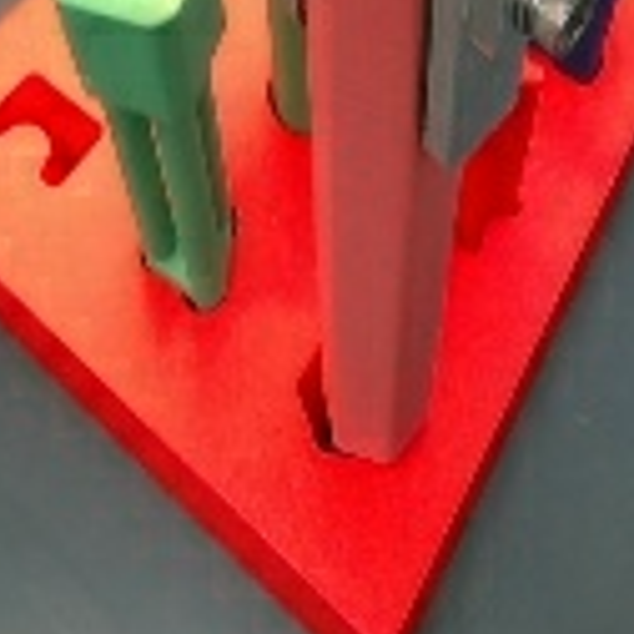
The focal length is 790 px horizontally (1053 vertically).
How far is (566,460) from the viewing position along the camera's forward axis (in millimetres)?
290

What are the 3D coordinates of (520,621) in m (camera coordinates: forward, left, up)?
(0.270, -0.069, -0.076)

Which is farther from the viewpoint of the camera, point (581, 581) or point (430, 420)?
point (581, 581)

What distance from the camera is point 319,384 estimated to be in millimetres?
266

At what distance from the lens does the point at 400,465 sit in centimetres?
24.0

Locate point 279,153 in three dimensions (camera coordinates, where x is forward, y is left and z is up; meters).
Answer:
(0.285, 0.014, 0.045)

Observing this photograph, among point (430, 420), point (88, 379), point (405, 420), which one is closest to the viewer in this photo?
point (405, 420)

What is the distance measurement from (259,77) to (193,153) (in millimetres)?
96

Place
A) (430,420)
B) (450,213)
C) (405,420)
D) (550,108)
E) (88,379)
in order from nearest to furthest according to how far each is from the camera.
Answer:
(450,213) < (405,420) < (430,420) < (88,379) < (550,108)

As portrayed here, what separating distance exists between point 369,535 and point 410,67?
0.420 ft

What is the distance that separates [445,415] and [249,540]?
6.7 centimetres

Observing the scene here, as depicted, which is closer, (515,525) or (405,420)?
(405,420)

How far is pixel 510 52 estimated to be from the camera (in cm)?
12.8

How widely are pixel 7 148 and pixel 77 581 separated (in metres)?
0.119

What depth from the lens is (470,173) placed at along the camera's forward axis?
24.1 cm

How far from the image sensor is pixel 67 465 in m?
0.297

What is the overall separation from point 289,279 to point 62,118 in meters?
0.109

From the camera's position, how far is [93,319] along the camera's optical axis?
262 mm

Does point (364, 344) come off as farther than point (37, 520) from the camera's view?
No

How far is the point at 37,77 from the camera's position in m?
0.305

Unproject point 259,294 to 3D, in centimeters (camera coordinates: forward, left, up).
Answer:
(26.3, 1.9, 0.6)

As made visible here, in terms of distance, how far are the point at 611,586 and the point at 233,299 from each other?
14.8 cm

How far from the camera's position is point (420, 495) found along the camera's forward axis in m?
0.236
